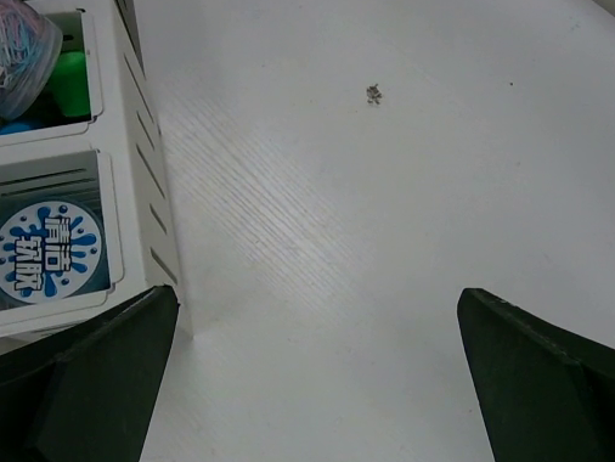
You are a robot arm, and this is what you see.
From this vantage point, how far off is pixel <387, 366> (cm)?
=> From the viewpoint of this photo, pixel <387, 366> is 34.9 centimetres away.
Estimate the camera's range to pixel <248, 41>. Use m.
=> Relative to the camera, pixel <248, 41> sits at a depth of 0.429 metres.
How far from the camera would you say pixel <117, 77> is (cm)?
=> The camera is separated from pixel <117, 77> by 25.9 centimetres.
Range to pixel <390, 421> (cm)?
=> Pixel <390, 421> is at a depth of 33.7 centimetres.
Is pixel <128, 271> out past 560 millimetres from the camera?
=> No.
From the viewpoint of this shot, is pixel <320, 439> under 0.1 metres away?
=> No.
